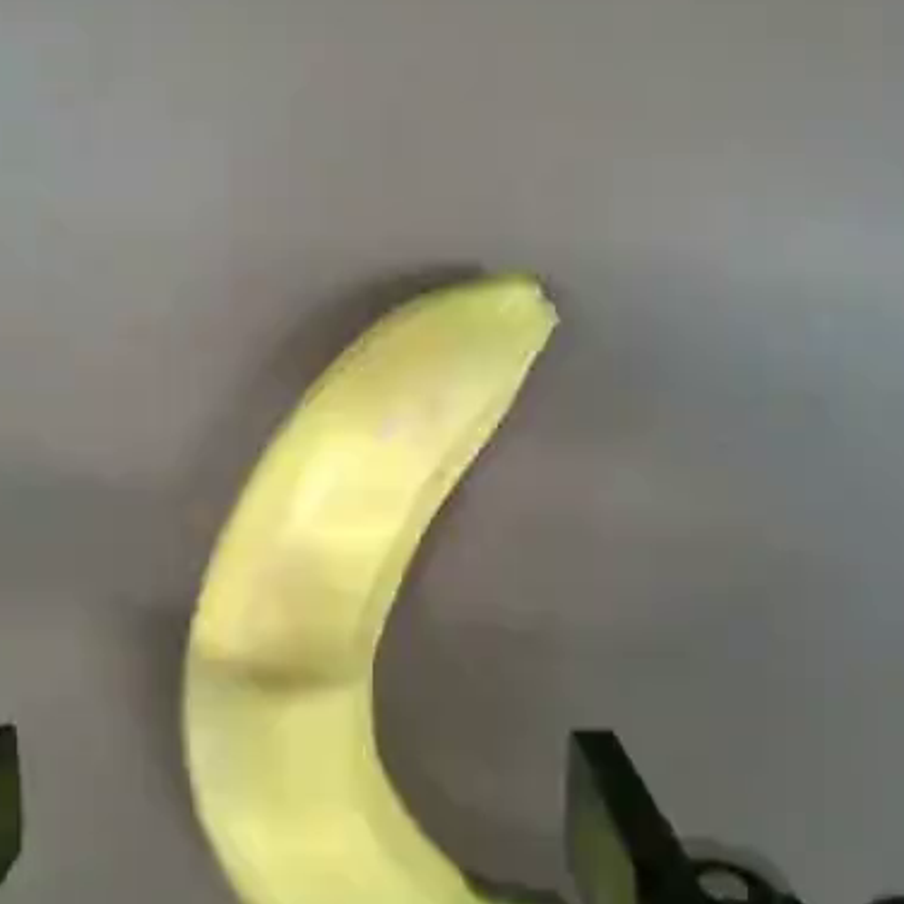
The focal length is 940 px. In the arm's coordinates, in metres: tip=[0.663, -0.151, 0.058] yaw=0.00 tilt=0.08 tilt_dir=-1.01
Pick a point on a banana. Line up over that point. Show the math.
Banana: pixel (294, 669)
Spot straight below the gripper: (303, 653)
Gap right in the picture: about -0.002 m
Gap up in the picture: about -0.004 m
Picture right, in the arm's axes = (cos(yaw), sin(yaw)) = (cos(0.00), sin(0.00)) = (1.000, 0.000)
Picture up, in the arm's axes = (-sin(yaw), cos(yaw)) = (0.000, 1.000)
Move = gap right * picture right + gap up * picture up = -0.002 * (1.000, 0.000) + (-0.004) * (0.000, 1.000) = (-0.002, -0.004) m
Goal = tip + move = (0.663, -0.151) + (-0.002, -0.004) = (0.661, -0.155) m
Distance to move = sqrt((-0.002)^2 + (-0.004)^2) = 0.004 m
Lined up before moving (within 0.02 m)? 0.004 < 0.02, so yes
